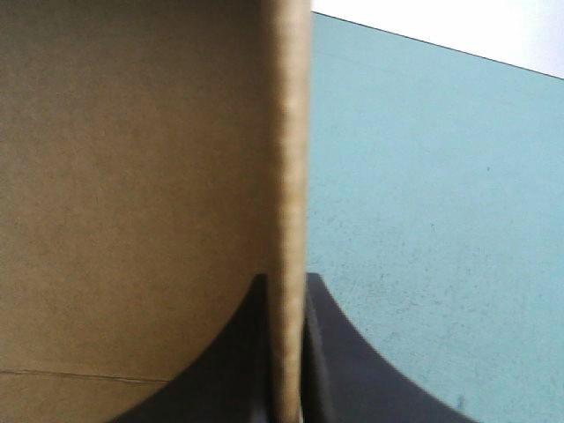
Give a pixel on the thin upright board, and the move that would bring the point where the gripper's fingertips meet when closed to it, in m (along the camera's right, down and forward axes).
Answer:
(133, 176), offset (-0.059, -0.038, 0.049)

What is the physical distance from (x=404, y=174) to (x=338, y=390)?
0.376 m

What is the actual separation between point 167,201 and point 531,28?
17.95 inches

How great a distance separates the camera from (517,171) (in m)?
0.434

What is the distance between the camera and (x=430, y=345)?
36.2 centimetres

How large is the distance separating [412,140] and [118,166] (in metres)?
0.336

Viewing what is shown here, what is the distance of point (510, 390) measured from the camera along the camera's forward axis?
352mm

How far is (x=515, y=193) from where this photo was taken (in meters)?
0.424

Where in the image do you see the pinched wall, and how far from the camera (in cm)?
(423, 195), 41.6 cm

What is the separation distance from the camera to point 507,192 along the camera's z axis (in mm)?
424

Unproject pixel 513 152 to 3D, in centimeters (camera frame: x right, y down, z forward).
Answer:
(23.4, -3.9, 44.2)

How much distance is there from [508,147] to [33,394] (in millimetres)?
442

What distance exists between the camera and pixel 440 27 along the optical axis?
18.94 inches

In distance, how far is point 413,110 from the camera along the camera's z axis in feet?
1.490

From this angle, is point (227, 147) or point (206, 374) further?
point (227, 147)

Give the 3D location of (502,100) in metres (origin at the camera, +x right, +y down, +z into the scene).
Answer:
(0.235, -0.097, 0.467)

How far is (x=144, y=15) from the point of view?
0.506 ft

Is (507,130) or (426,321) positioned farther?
(507,130)

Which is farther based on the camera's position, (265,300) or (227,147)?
(227,147)
